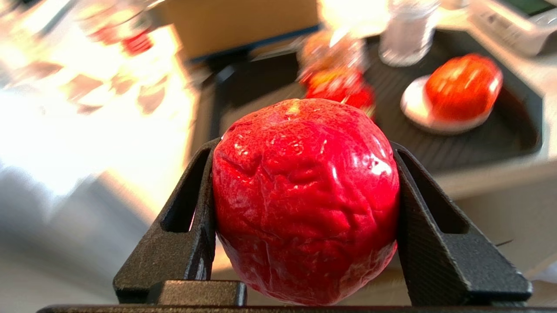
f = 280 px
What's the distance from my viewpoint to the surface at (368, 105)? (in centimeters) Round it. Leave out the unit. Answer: 38
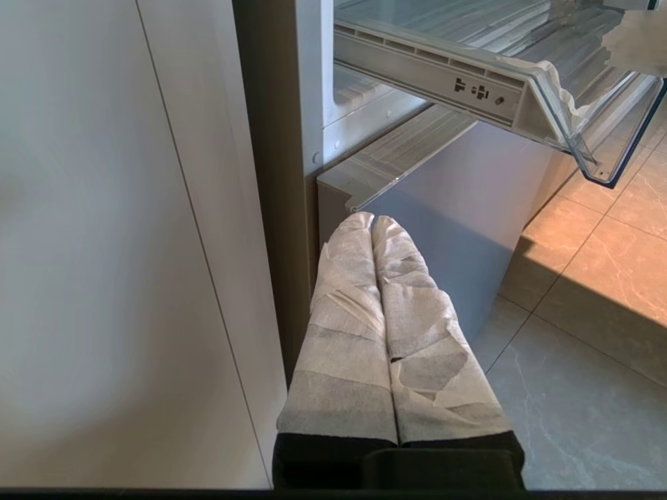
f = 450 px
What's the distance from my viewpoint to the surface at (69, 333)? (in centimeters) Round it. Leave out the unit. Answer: 31
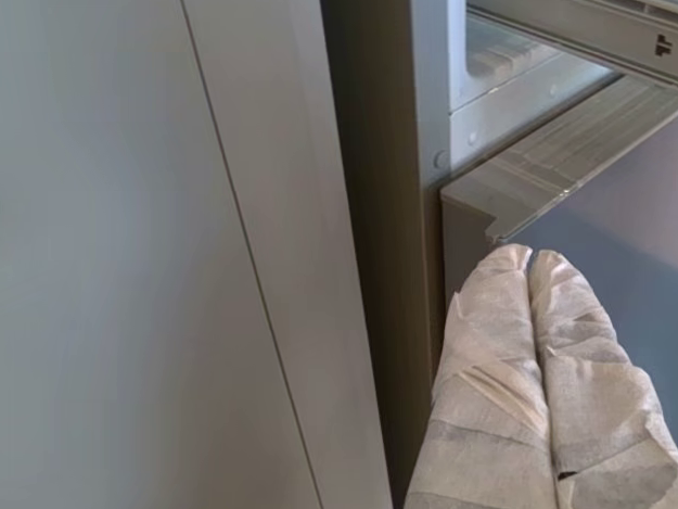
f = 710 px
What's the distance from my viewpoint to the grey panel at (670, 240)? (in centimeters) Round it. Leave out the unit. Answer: 56
